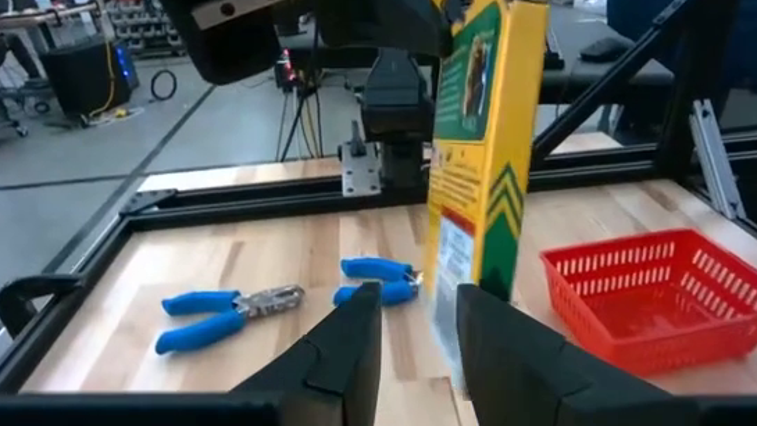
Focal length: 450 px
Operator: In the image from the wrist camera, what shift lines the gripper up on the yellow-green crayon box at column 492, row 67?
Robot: I'd say 0.018 m right and 0.053 m up.
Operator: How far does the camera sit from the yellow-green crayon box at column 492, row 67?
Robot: It's 0.109 m away.
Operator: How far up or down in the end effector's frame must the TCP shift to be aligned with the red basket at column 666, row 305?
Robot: The gripper should go 0.156 m down.
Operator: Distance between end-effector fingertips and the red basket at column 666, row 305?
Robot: About 0.395 m from the red basket at column 666, row 305.
